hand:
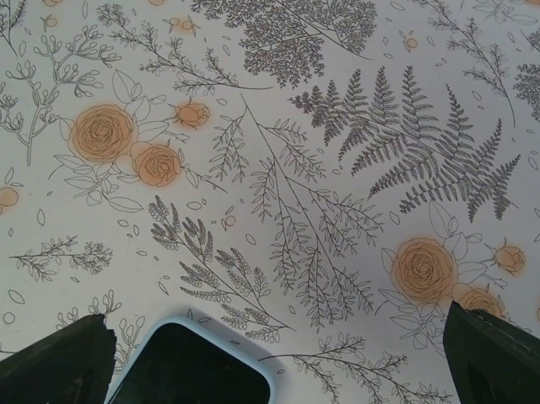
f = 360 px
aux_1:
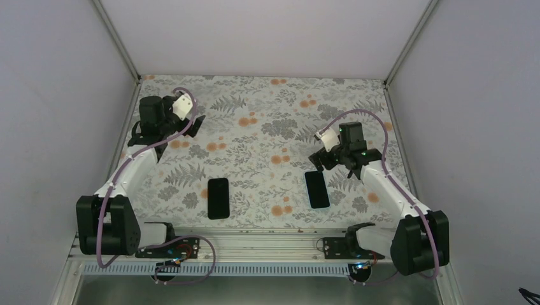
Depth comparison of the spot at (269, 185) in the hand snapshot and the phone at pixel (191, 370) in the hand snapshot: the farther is the spot at (269, 185) in the hand snapshot.
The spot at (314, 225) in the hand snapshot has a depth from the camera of 0.22 m.
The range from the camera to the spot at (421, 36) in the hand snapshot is 0.26 m.
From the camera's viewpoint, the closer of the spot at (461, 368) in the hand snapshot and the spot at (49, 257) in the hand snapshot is the spot at (461, 368) in the hand snapshot.
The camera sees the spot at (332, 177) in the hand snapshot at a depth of 0.23 m.
